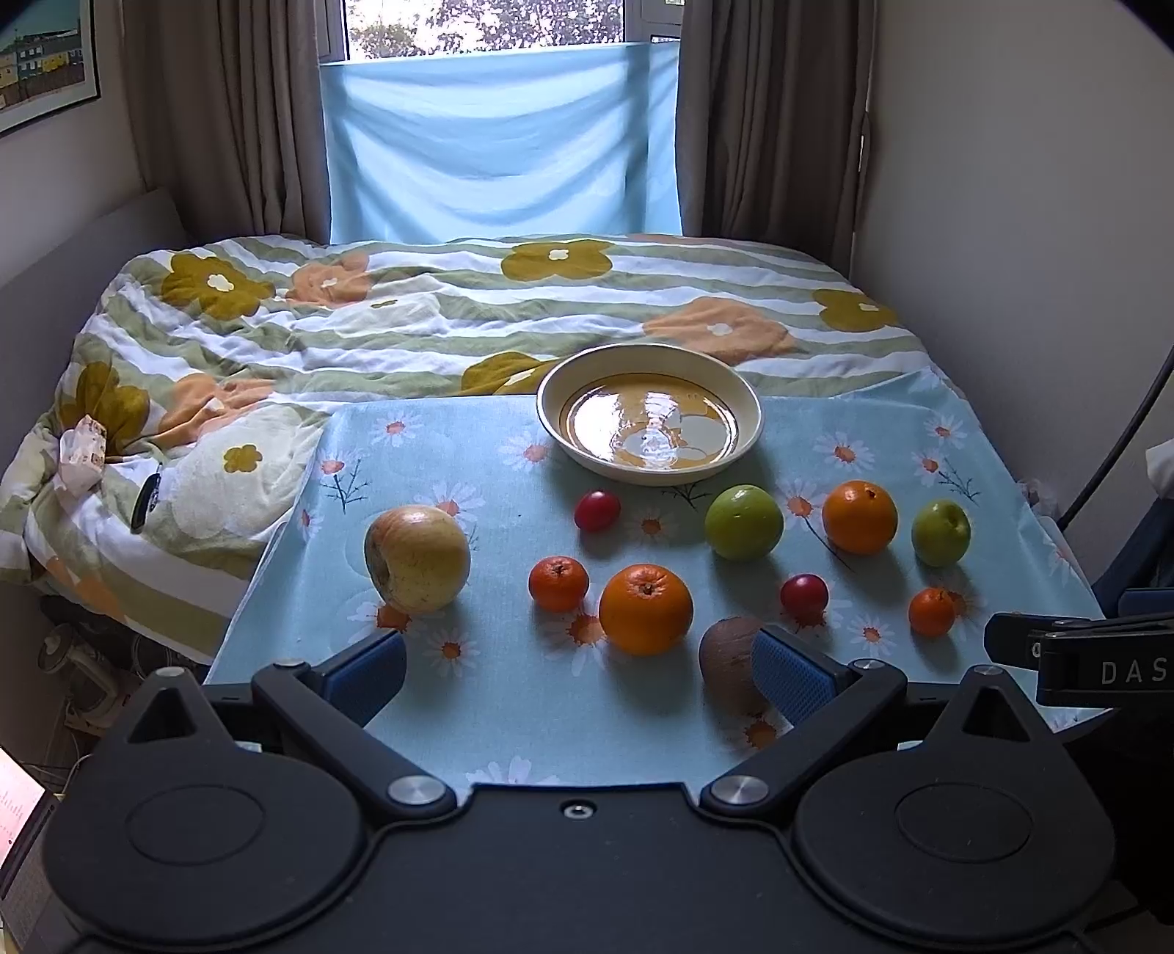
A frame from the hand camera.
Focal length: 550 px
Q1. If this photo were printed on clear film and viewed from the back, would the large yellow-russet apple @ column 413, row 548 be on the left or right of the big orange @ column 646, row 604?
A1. Right.

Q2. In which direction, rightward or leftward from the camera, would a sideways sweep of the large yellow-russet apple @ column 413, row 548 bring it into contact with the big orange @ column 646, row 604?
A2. Rightward.

